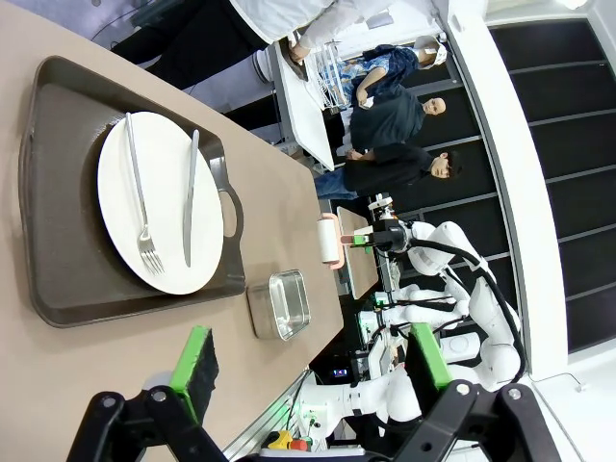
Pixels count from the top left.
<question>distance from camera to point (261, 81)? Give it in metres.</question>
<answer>roughly 3.123 m</answer>
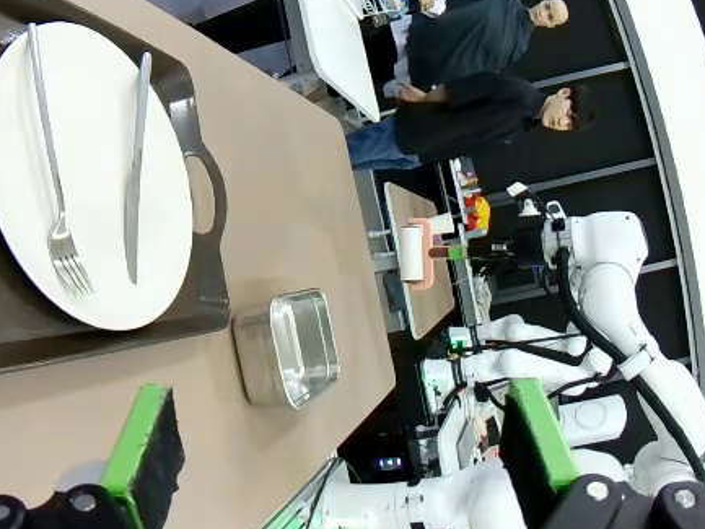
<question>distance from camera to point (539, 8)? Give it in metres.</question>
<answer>roughly 2.795 m</answer>
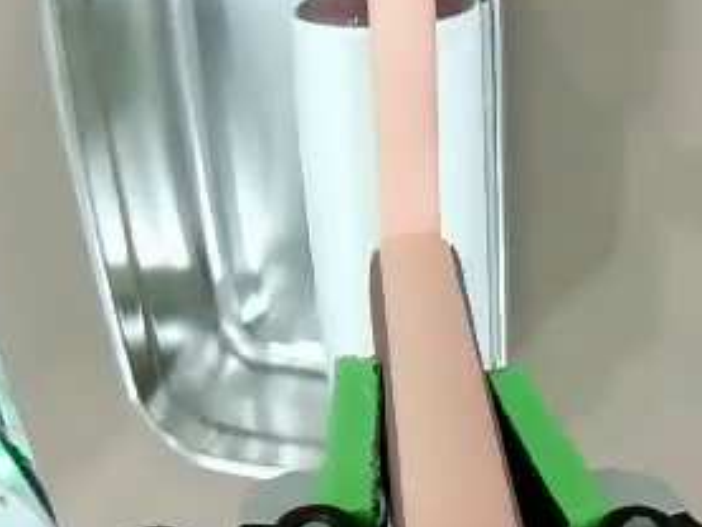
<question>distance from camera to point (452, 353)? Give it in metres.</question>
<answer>roughly 0.150 m</answer>
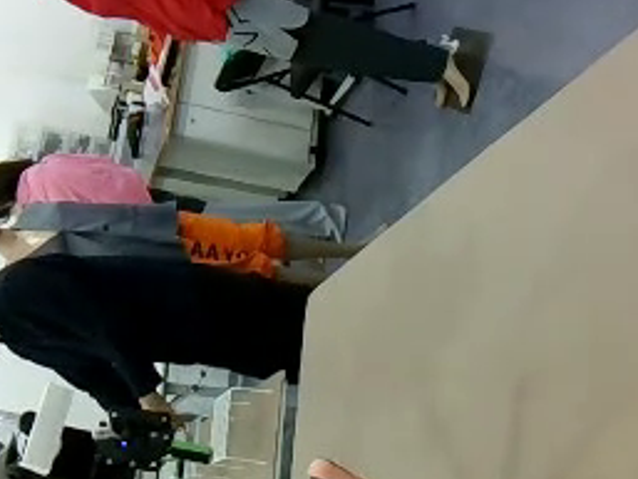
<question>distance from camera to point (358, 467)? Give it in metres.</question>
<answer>roughly 0.995 m</answer>
